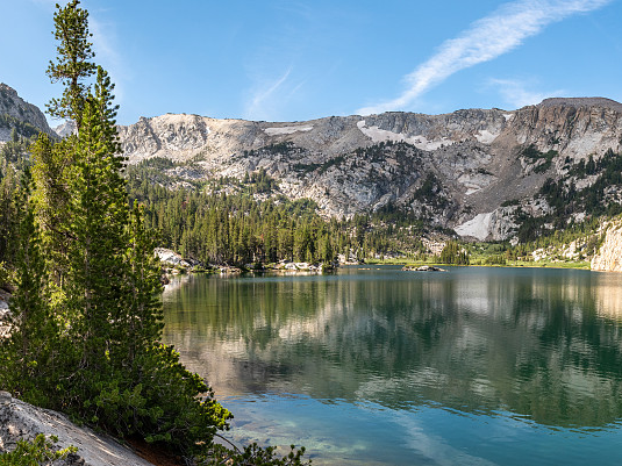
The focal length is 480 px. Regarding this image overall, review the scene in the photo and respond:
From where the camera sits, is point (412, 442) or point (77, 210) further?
point (412, 442)

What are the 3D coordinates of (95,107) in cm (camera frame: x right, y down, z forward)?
(-1197, -699, 2661)

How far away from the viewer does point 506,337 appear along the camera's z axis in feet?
194

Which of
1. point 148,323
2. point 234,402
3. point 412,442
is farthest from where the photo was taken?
point 234,402

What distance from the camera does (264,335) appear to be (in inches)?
2327

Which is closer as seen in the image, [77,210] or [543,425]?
[77,210]

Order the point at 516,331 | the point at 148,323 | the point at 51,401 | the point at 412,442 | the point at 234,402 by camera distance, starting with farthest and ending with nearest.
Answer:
the point at 516,331 > the point at 234,402 > the point at 412,442 > the point at 148,323 > the point at 51,401

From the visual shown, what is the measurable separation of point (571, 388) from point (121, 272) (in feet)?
117

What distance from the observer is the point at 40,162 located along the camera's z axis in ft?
144

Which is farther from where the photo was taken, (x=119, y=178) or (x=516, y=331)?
(x=516, y=331)

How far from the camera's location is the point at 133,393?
62.3 ft

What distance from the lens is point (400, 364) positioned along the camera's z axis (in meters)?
46.6

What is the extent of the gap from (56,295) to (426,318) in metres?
56.4

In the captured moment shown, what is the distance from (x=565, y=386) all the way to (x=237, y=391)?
2675 centimetres

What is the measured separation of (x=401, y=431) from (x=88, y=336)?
62.4 ft

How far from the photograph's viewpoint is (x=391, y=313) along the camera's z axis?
79546 millimetres

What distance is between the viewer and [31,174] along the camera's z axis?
4431cm

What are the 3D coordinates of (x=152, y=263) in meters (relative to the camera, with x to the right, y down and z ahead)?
(-7.83, 1.50, 23.68)

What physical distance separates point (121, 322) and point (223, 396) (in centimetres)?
1567

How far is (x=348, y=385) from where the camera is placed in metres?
39.6

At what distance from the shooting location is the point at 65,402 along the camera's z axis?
1900 centimetres

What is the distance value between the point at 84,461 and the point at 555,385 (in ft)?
124

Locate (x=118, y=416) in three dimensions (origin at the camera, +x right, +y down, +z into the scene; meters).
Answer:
(-7.83, 7.46, 19.40)
